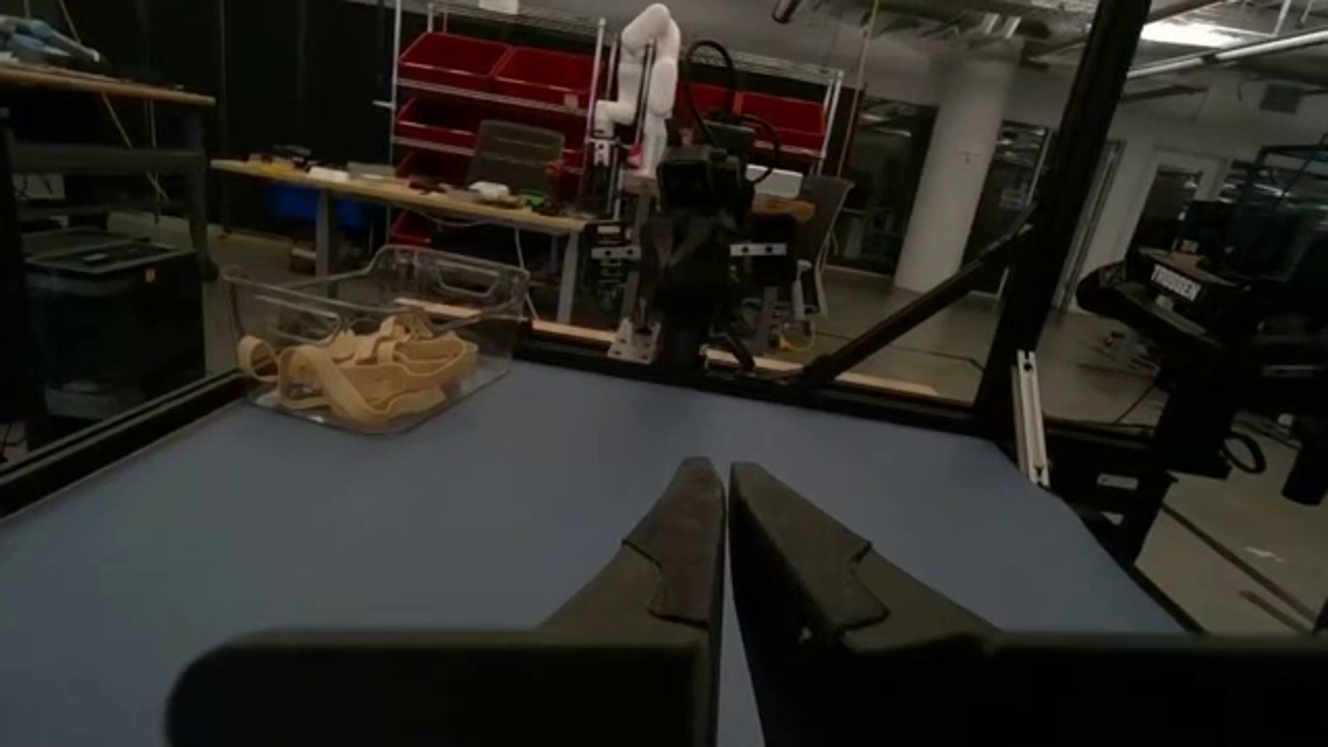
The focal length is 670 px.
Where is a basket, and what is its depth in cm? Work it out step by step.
Pixel: (376, 343)
Edge pixels: (240, 362), (519, 319)
Apparent size = sqrt((519 - 240)^2 + (362 - 319)^2) = 282 px
Real size ≈ 27.2 cm
Distance = focal length * real size / apparent size = 670 * 27.2 / 282 = 64.6 cm
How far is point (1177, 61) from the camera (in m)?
4.42
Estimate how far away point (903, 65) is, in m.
4.55
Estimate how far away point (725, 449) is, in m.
0.62
